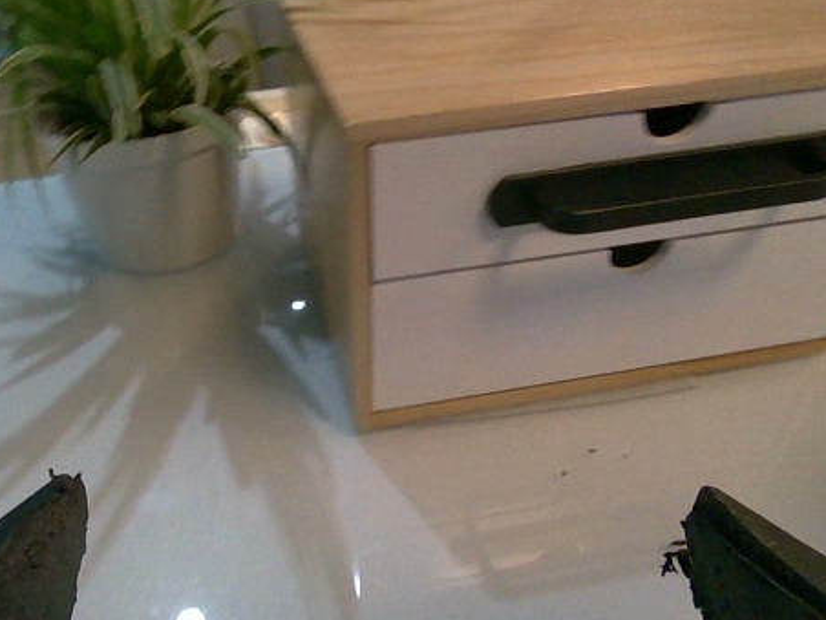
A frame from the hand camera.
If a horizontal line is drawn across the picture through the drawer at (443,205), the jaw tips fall below it.
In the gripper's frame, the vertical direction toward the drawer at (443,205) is down.
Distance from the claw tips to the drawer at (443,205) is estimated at 300 mm.
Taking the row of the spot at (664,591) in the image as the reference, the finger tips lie above it.
